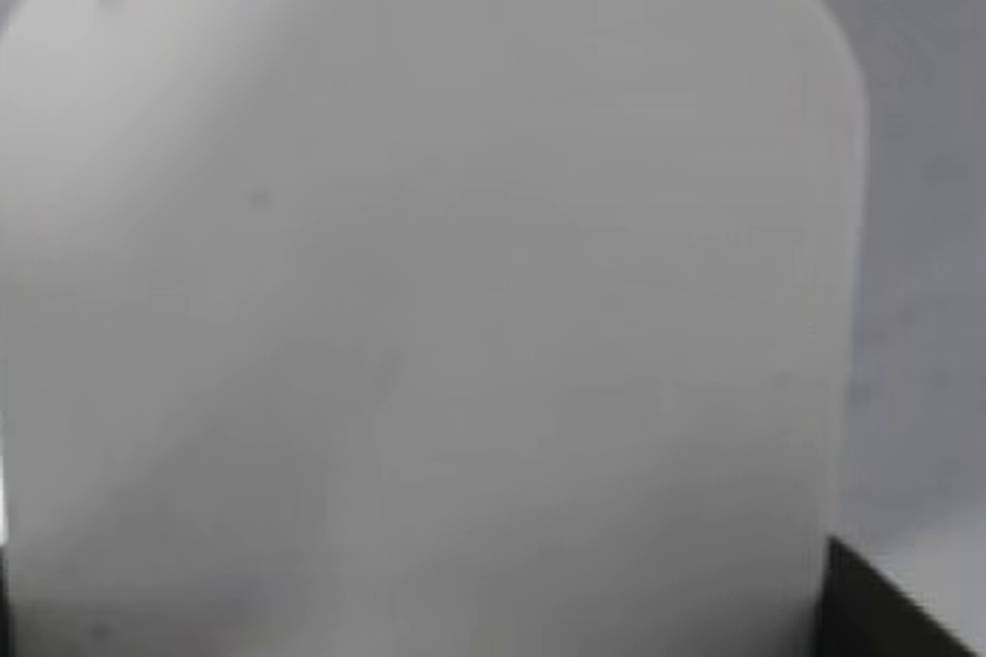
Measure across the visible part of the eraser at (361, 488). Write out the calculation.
True span ~ 6.2 cm
Edge pixels: (7, 488), (834, 488)
Span in pixels = 834 - 7 = 827 px
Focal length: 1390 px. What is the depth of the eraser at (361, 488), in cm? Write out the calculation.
Depth = focal length * true span / span in pixels = 1390 * 6.2 / 827 = 10.4 cm
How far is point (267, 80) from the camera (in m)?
0.10
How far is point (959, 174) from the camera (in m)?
0.14
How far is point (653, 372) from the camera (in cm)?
10.2
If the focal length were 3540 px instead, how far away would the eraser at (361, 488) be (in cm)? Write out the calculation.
Depth = focal length * true span / span in pixels = 3540 * 6.2 / 827 = 26.5 cm
